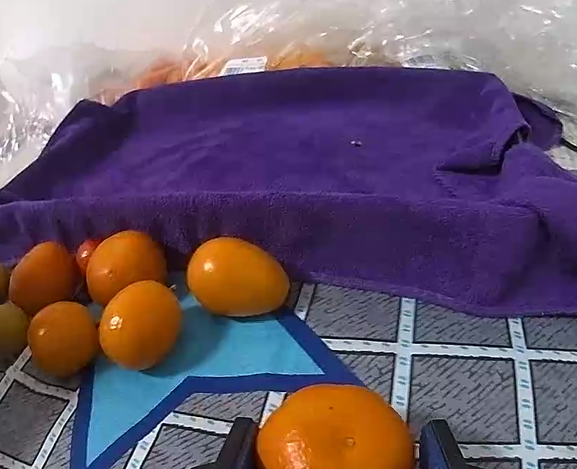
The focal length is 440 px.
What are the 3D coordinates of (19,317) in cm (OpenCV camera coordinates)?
(-13.2, 3.3, 18.2)

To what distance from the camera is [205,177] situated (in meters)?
0.276

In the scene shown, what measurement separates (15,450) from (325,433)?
0.132 meters

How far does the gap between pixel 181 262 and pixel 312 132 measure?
149 millimetres

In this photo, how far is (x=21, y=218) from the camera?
231 millimetres

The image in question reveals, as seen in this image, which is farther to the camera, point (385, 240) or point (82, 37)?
point (82, 37)

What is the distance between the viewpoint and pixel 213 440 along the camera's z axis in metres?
0.132

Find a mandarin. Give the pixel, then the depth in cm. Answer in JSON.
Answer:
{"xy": [335, 459], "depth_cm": 9.0}

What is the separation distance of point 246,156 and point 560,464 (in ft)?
0.823

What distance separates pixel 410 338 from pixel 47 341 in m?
0.145

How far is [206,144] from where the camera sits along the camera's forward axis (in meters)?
0.321

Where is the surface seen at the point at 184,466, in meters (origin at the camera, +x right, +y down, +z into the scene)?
(-0.036, 0.072, 0.124)

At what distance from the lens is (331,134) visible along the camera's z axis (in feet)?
0.981

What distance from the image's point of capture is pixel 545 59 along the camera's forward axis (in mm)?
330

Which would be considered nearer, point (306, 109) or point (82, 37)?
point (306, 109)

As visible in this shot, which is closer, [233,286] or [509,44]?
[233,286]

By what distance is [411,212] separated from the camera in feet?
0.517

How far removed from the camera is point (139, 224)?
201 mm
